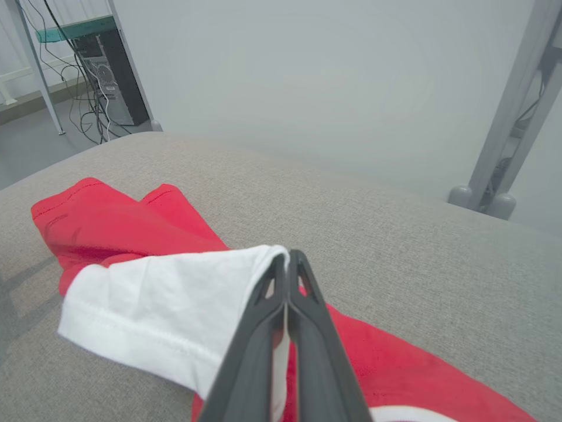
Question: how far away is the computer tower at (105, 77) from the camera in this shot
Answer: approximately 150.6 cm

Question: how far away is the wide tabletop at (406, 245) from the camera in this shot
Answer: approximately 27.5 cm

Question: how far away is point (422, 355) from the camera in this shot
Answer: approximately 16.3 cm

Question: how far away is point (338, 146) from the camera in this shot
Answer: approximately 68.6 cm

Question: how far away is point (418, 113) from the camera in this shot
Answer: approximately 55.5 cm

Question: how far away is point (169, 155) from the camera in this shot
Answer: approximately 49.0 cm

